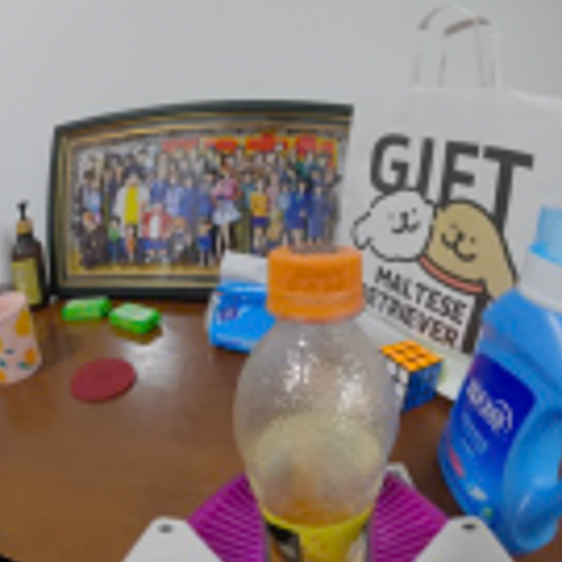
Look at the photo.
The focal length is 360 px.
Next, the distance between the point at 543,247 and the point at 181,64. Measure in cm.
Around 68.8 cm
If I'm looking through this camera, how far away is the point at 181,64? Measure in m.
Around 0.602 m
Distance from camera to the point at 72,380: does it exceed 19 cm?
Yes
